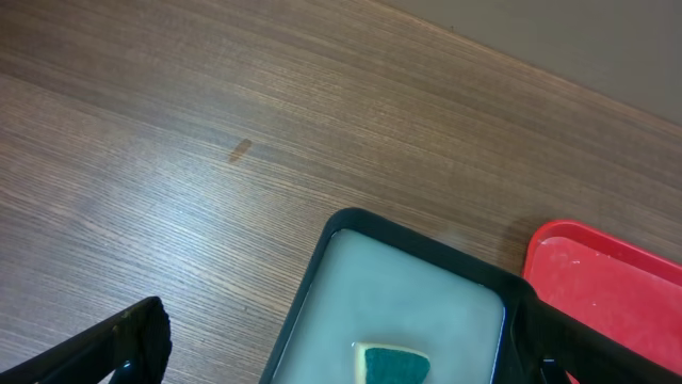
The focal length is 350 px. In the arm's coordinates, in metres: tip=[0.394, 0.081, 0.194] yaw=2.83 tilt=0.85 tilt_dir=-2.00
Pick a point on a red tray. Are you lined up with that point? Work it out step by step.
Red tray: at (595, 276)
Spot straight below the gripper: (307, 326)
Error right in the image ≈ 0.279 m
Error up in the image ≈ 0.046 m
Image right, in the arm's axes = (cos(yaw), sin(yaw)) = (cos(2.83), sin(2.83)) = (-0.952, 0.307)
Image up, in the arm's axes = (-sin(yaw), cos(yaw)) = (-0.307, -0.952)
Move = error right * image right + error up * image up = 0.279 * (-0.952, 0.307) + 0.046 * (-0.307, -0.952) = (-0.280, 0.042) m
Target = tip + move = (0.394, 0.081) + (-0.280, 0.042) = (0.114, 0.123) m
Distance to move = sqrt((-0.280)^2 + 0.042^2) = 0.283 m
Lined up (within 0.02 m)? 0.283 >= 0.02, so no
